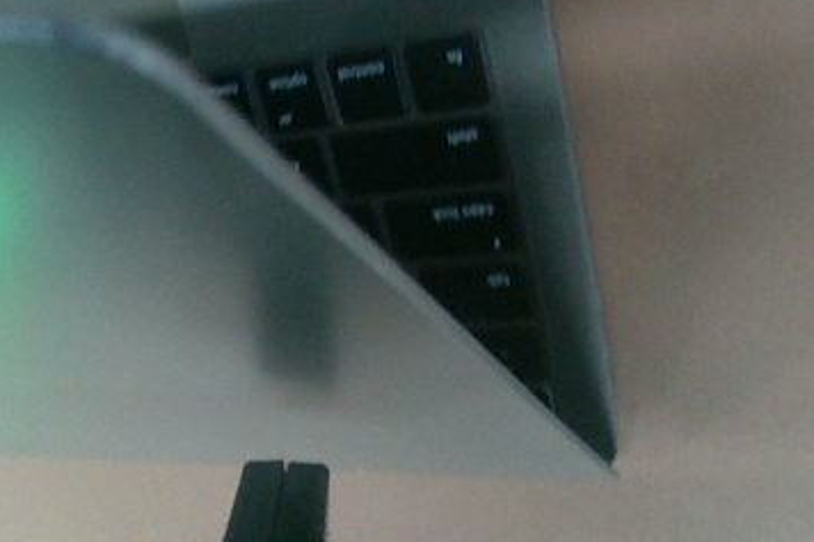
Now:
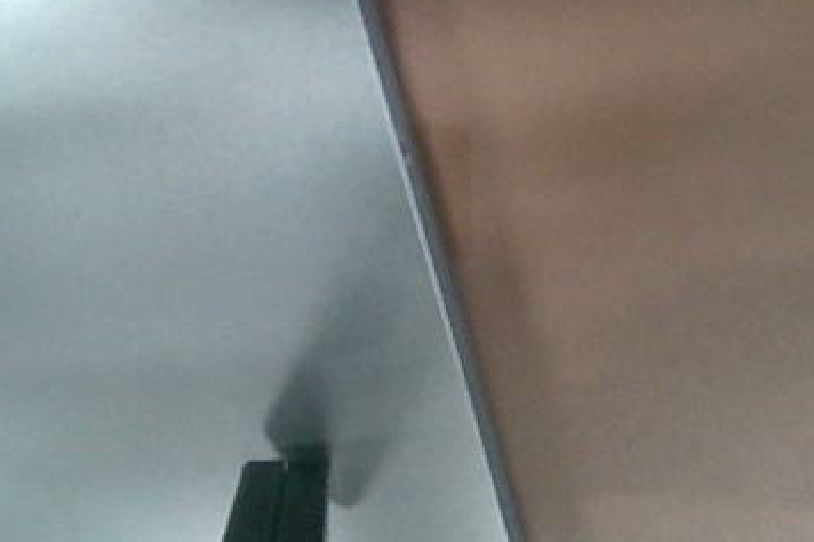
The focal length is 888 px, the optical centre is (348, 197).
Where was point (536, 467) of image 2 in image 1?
[600, 163]
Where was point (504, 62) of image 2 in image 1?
out of view
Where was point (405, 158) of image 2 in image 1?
out of view
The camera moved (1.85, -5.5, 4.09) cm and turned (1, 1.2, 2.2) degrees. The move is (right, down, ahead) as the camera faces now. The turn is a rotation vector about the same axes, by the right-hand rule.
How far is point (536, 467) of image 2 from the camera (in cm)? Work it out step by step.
In image 1: (600, 163)
Lens distortion: small
Without the rotation = (600, 163) rotated by (-1, -1.2, -2.2) degrees = (579, 169)
Shift in y = 169 - 467 = -298 px
Pixels from centre = 169 - 197 = -28 px
Depth = (focal length * move down - pixels from centre * move ahead) / shift = (888 * (-5.5) - (-28) * 4.09) / (-298) = (-4884 - (-114.52)) / (-298) = -4769.48 / (-298) = 16.0 cm
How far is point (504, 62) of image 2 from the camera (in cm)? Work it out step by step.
In image 1: out of view, so can't triangulate
Depth by eye: about 12.9 cm
